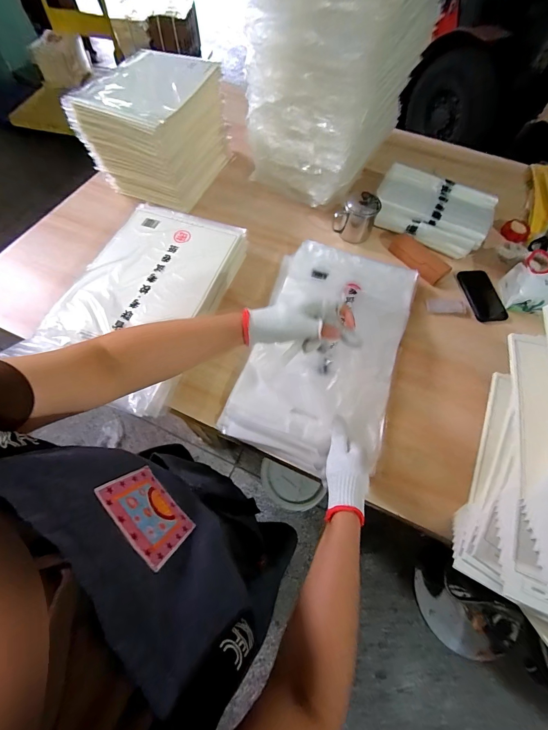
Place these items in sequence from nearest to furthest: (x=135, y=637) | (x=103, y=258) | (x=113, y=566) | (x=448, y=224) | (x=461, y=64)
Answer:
(x=135, y=637) < (x=113, y=566) < (x=103, y=258) < (x=448, y=224) < (x=461, y=64)

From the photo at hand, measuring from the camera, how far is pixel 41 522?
0.195 meters

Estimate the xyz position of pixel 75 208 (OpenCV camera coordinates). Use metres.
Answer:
(-0.565, -0.447, 0.866)

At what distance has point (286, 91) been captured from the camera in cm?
66.2

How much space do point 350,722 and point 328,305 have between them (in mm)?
1421

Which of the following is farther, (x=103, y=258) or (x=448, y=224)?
(x=448, y=224)

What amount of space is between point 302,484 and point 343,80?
43.00 inches

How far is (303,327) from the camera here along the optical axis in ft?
1.337

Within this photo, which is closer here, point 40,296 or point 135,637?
point 135,637

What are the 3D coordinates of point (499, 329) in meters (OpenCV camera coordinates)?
(0.510, -0.080, 0.689)

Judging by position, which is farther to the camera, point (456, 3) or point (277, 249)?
point (456, 3)

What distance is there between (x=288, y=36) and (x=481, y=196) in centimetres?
60.1

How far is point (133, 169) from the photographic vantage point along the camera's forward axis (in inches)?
30.74

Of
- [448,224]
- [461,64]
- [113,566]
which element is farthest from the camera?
[461,64]

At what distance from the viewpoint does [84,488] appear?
239 millimetres

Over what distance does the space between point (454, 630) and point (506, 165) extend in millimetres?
1571

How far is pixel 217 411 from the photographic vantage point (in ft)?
1.975

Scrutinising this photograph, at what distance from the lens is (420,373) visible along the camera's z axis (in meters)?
0.650

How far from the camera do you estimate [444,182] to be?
0.831 m

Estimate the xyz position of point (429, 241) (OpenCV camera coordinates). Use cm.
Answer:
(40.8, -32.4, 80.0)

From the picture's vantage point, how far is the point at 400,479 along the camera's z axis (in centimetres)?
55.1

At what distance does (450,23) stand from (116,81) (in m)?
2.162

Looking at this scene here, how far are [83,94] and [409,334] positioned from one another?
90.5 centimetres
